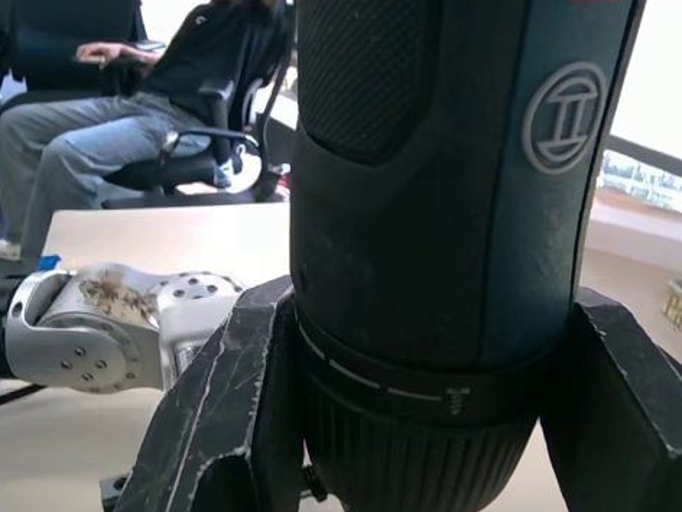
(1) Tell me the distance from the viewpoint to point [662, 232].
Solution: About 0.626 m
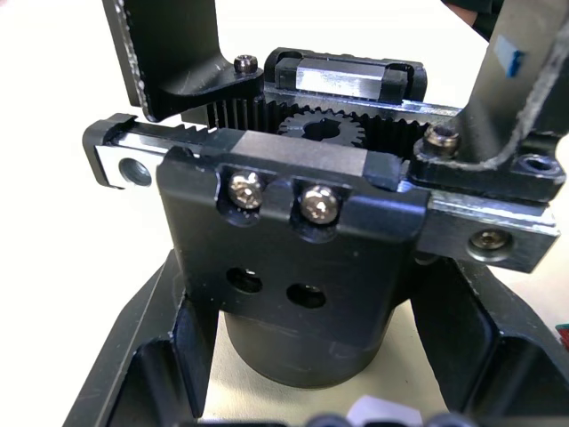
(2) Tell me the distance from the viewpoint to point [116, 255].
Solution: About 0.120 m
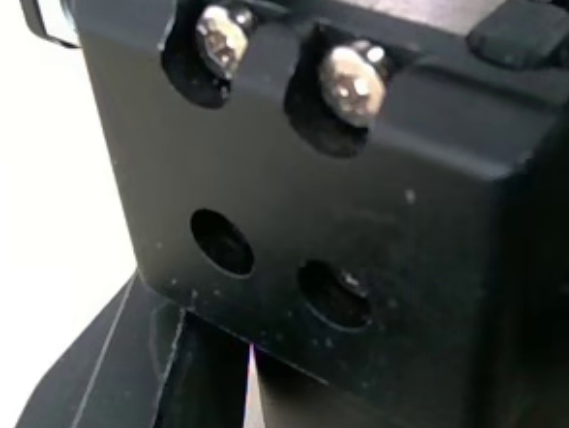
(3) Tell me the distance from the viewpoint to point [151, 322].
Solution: About 0.070 m
